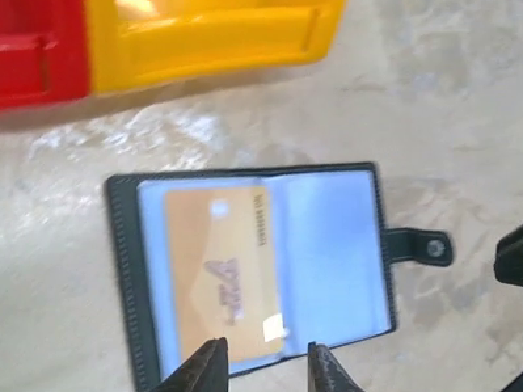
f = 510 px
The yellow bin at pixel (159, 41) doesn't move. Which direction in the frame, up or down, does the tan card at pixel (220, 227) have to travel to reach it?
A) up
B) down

A)

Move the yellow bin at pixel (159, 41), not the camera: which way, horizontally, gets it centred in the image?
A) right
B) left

A)

